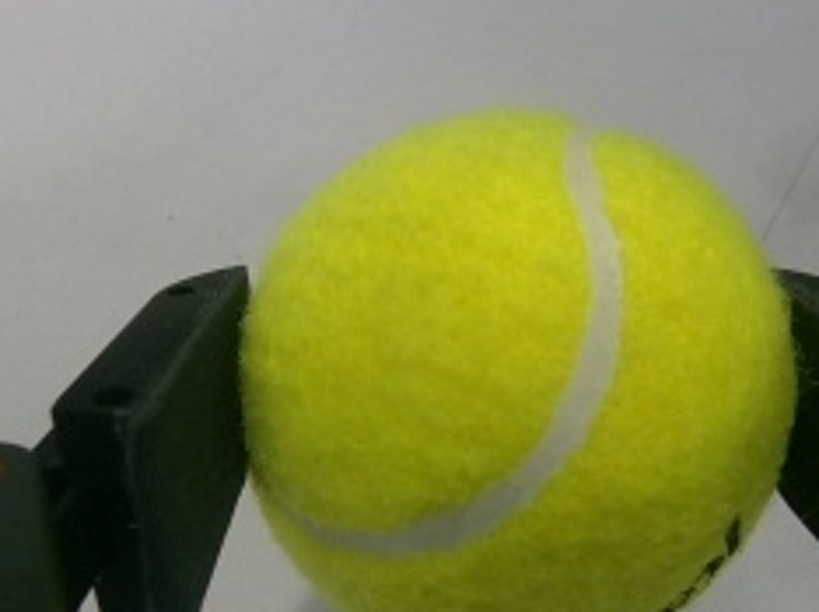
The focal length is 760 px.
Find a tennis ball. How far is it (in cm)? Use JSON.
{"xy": [519, 375], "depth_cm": 7.6}
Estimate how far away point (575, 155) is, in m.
0.09
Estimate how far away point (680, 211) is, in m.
0.08
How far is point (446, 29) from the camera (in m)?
0.25
